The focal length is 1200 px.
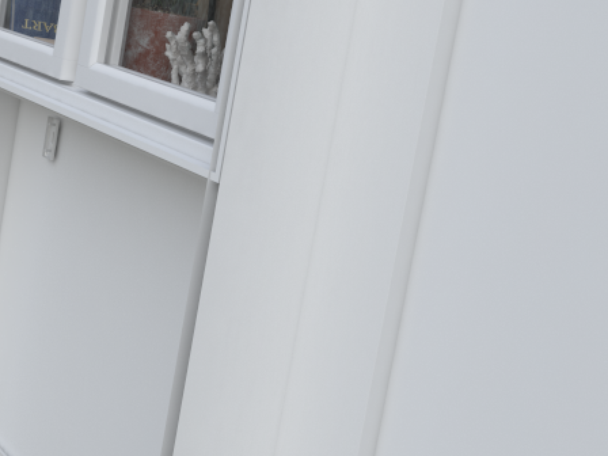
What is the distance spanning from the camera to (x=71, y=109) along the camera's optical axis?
179 cm

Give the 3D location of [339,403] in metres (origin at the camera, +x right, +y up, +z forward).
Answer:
(0.04, -0.21, 1.44)

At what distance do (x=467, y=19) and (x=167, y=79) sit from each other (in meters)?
0.49

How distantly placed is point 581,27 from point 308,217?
1.48 ft

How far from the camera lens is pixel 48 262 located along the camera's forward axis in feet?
7.31

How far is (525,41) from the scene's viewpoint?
4.09 feet

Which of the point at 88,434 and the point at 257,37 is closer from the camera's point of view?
the point at 257,37

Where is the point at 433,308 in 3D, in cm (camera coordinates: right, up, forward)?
(15, -9, 135)

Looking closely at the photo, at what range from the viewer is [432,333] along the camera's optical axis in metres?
1.35

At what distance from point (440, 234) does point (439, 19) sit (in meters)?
0.24

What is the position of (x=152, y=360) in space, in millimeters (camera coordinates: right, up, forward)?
(-231, -202, 1886)

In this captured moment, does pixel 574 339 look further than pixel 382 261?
No

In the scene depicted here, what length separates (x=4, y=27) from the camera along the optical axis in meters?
2.15

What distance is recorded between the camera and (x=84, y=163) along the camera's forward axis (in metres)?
2.12

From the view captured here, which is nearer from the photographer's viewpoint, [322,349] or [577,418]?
[577,418]

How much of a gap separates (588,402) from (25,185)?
57.0 inches

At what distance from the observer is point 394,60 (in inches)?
54.5

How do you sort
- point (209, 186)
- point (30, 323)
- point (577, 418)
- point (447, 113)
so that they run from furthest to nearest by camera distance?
point (30, 323) > point (209, 186) > point (447, 113) > point (577, 418)

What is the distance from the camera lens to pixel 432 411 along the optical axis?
1.35 m

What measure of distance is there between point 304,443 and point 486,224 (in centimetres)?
39

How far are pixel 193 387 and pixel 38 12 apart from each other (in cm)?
85

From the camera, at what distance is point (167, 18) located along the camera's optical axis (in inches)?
65.3

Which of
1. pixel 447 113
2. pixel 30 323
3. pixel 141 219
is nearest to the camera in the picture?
pixel 447 113
